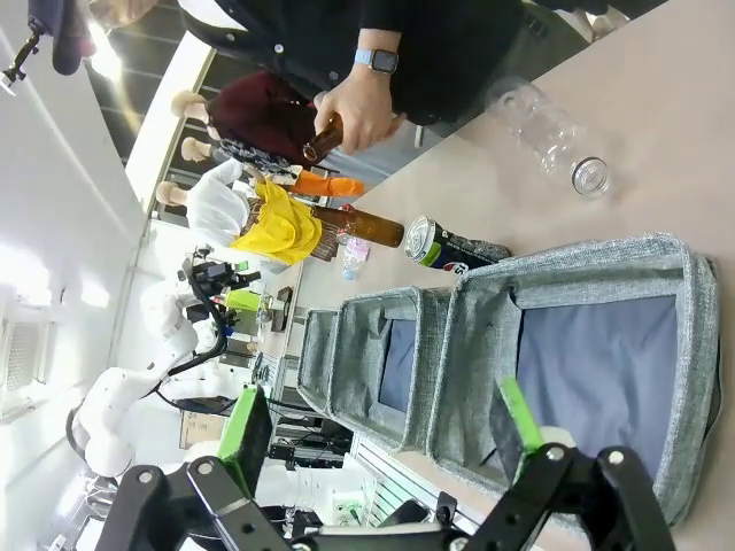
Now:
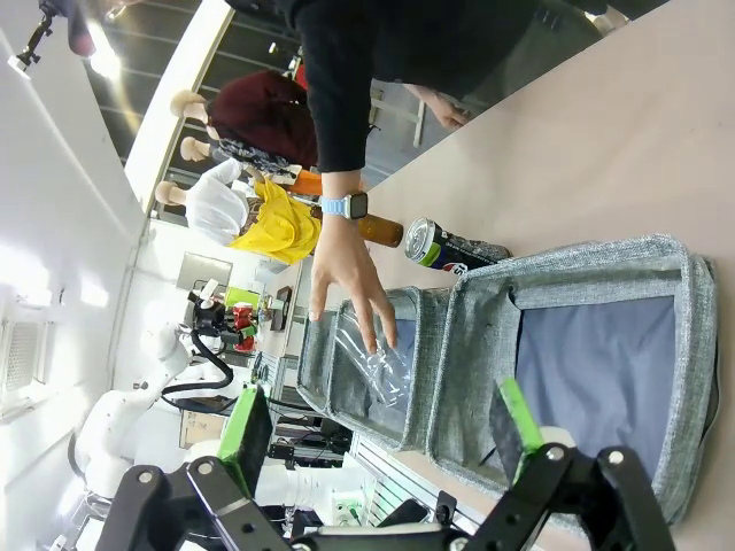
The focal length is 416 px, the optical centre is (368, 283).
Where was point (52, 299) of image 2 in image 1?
[52, 299]
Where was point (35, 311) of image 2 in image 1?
[35, 311]
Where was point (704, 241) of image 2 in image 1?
[706, 240]
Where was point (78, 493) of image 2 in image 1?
[78, 492]
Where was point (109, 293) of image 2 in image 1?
[110, 293]
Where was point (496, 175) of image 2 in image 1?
[497, 174]
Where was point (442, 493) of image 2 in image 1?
[443, 493]
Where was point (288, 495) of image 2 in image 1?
[289, 495]
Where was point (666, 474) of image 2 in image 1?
[668, 475]
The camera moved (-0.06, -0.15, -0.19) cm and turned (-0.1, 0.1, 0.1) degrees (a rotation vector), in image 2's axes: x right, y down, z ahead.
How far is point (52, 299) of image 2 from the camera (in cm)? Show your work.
In image 1: (52, 299)
Lens distortion: too large to triangulate
Depth ≈ 268.4 cm
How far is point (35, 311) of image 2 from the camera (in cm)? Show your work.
In image 1: (35, 311)
Lens distortion: too large to triangulate
Depth ≈ 239.9 cm
